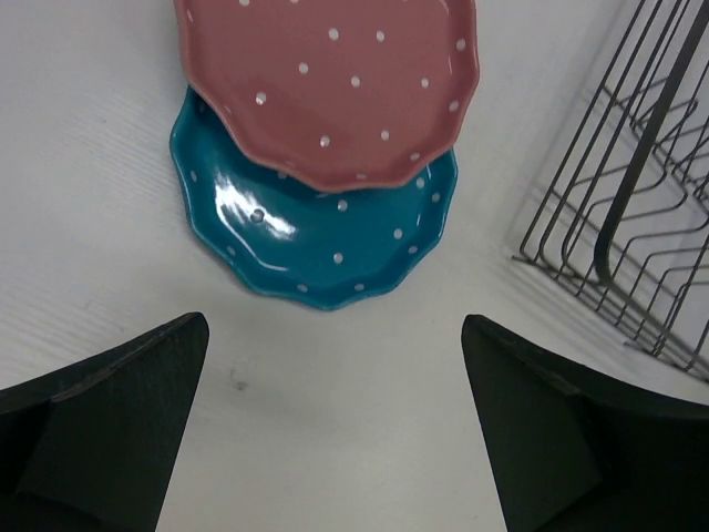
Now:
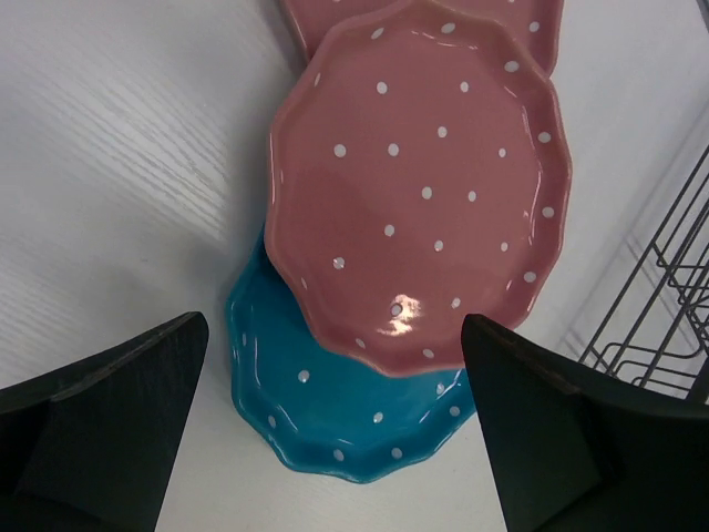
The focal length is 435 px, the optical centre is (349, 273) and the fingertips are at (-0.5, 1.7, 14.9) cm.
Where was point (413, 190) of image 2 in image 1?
[320, 31]
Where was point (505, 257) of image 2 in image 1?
[428, 92]
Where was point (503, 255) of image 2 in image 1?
[425, 90]
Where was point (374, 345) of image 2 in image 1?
[314, 170]
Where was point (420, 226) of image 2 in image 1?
[333, 64]
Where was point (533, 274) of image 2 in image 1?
[456, 102]
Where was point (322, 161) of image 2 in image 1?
[228, 5]
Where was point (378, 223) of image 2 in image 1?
[291, 62]
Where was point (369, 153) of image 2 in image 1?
[271, 3]
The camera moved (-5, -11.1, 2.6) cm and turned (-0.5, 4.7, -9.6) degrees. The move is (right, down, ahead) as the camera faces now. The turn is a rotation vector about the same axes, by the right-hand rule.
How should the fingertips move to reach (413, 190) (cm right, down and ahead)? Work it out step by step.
Match in image 1: (320, 31)
Lens distortion: small
Without the rotation = (320, 31) rotated by (0.5, -4.7, 9.6) degrees = (326, 20)
Shift in y = 20 - 190 = -170 px
Pixels from centre = 20 - 273 = -253 px
Depth = (focal length × move down - pixels from centre × move ahead) / shift = (435 × (-11.1) - (-253) × 2.6) / (-170) = (-4828.5 - (-657.8)) / (-170) = -4170.7 / (-170) = 24.5 cm
Right of the camera = (x - centre x) × depth / focal length = (413 - 349) × 24.5 / 435 = 3.6 cm
Down from the camera = (y - centre y) × depth / focal length = (190 - 273) × 24.5 / 435 = -4.7 cm
Offset = (right, down, depth) - fingertips = (3.6, -4.7, 24.5) - (-0.5, 1.7, 14.9) = (4.1, -6.4, 9.6) cm
If I closed now, would that point be between the fingertips? no
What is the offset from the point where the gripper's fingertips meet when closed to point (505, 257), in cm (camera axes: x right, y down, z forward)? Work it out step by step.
Match in image 1: (428, 92)
Lens distortion: small
Without the rotation = (428, 92) rotated by (0.5, -4.7, 9.6) degrees = (421, 103)
Shift in y = 103 - 257 = -154 px
Pixels from centre = 103 - 273 = -170 px
Depth = (focal length × move down - pixels from centre × move ahead) / shift = (435 × (-11.1) - (-170) × 2.6) / (-154) = (-4828.5 - (-442)) / (-154) = -4386.5 / (-154) = 28.5 cm
Right of the camera = (x - centre x) × depth / focal length = (505 - 349) × 28.5 / 435 = 10.2 cm
Down from the camera = (y - centre y) × depth / focal length = (257 - 273) × 28.5 / 435 = -1.0 cm
Offset = (right, down, depth) - fingertips = (10.2, -1.0, 28.5) - (-0.5, 1.7, 14.9) = (10.7, -2.7, 13.6) cm
If I closed now, would that point be between the fingertips? no
